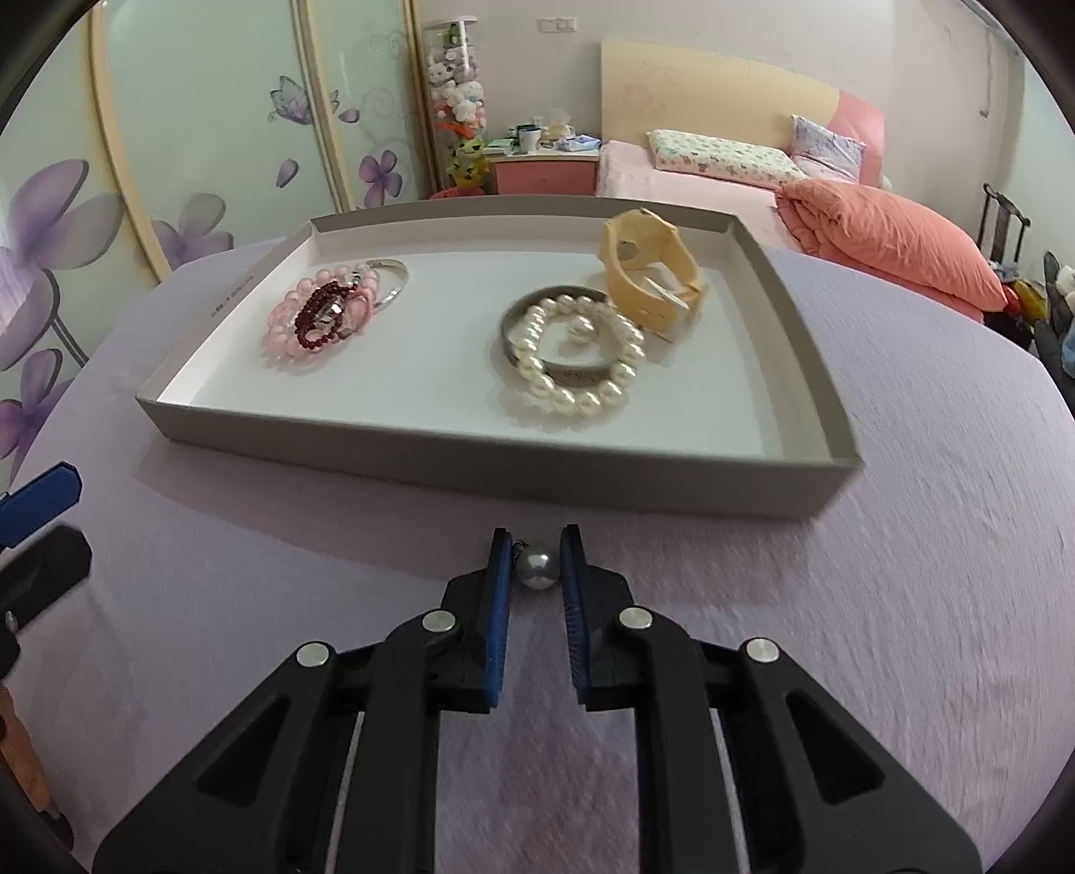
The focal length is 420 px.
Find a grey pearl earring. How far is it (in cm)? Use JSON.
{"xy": [538, 570], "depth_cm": 11.7}
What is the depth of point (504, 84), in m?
1.45
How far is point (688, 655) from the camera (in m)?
0.07
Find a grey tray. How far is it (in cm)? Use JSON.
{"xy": [484, 464], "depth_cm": 12.3}
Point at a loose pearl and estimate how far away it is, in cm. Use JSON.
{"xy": [582, 328], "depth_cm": 18.4}
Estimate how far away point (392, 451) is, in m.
0.13
